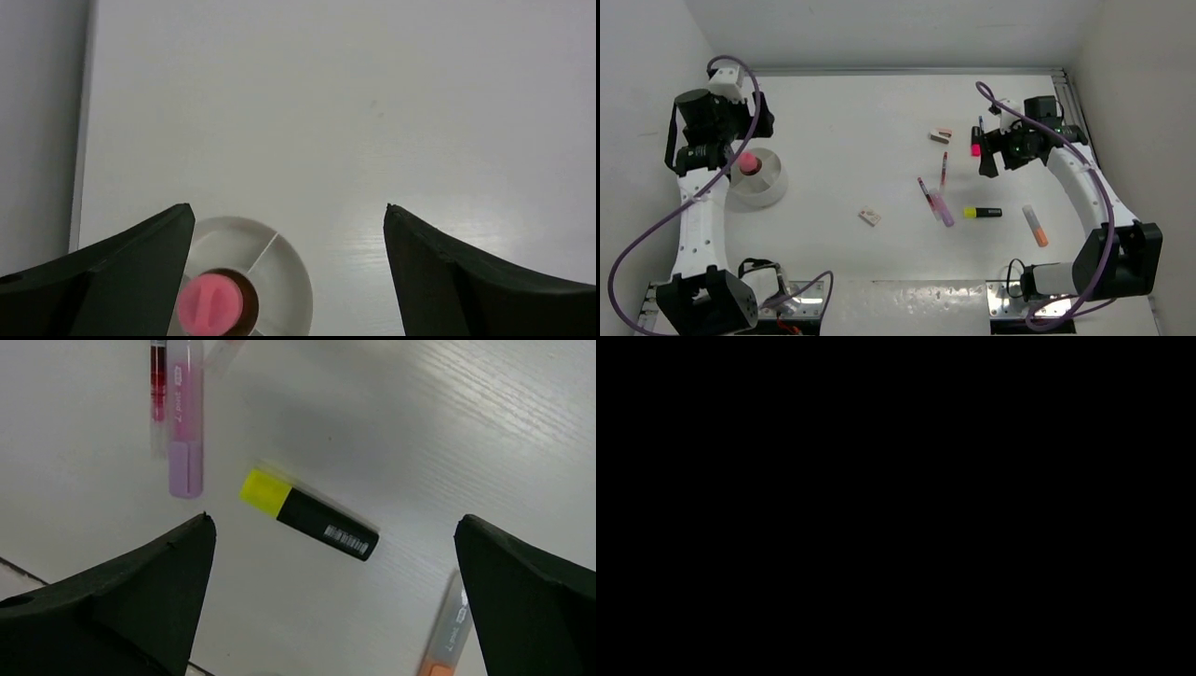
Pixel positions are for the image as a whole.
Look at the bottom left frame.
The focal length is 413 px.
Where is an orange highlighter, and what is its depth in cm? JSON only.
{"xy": [444, 646], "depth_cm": 31.1}
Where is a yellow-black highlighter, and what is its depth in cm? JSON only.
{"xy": [307, 516], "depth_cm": 29.6}
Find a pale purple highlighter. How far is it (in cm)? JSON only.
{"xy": [185, 431], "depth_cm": 29.4}
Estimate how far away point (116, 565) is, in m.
0.10
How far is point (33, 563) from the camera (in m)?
0.35
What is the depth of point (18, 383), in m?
0.31
